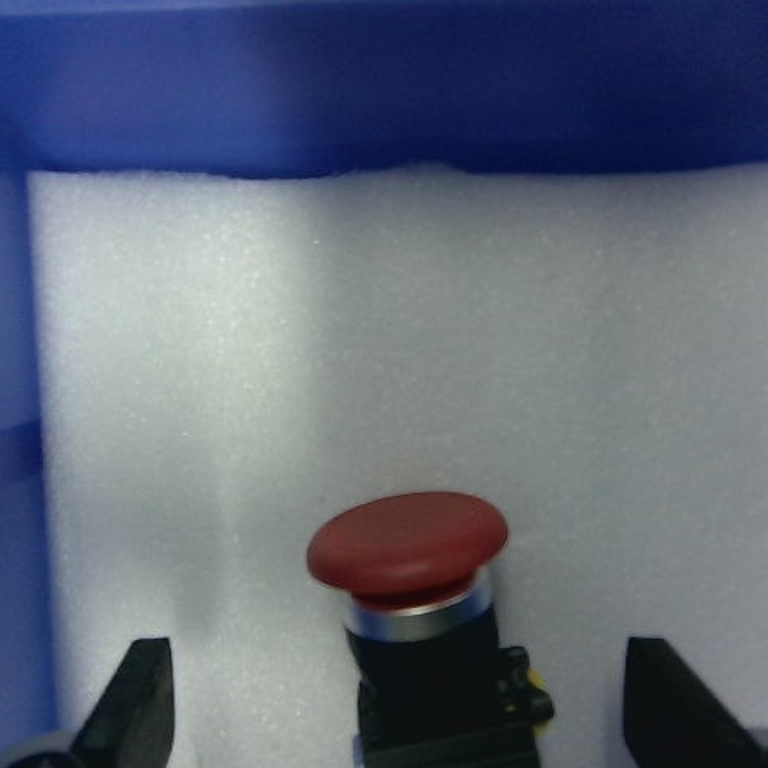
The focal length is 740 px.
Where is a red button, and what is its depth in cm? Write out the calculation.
Location: (413, 548)
Opposite edges: (307, 560), (506, 540)
Apparent size = √((506 − 307)² + (560 − 540)²) = 200 px
Real size ≈ 3.7 cm
Distance from the camera = focal length × real size ÷ apparent size = 740 × 3.7 ÷ 200 = 13.7 cm
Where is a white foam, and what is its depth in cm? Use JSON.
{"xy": [602, 356], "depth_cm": 15.9}
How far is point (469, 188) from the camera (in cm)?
15.7
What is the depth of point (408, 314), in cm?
15.9
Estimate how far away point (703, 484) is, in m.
0.16
